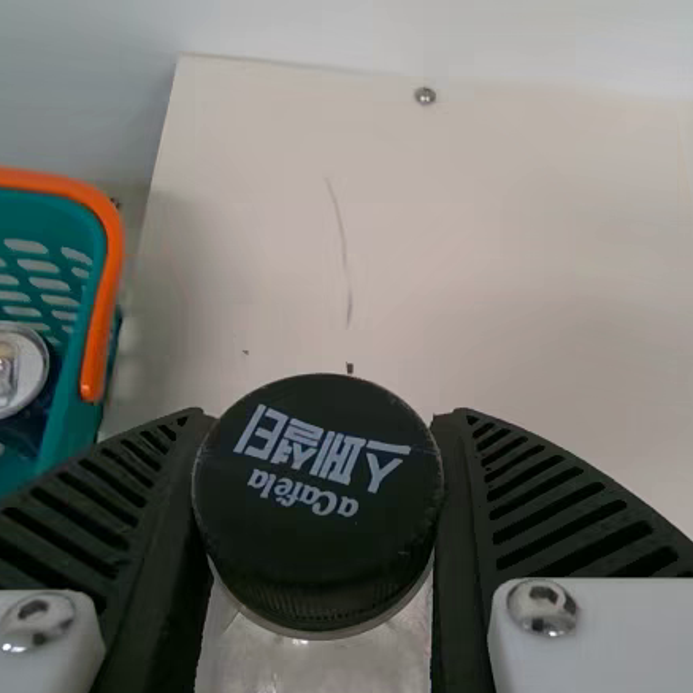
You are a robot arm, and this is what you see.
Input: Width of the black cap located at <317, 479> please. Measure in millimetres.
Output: Around 37 mm across.
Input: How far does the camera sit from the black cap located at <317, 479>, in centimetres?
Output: I'd estimate 9.5 cm.
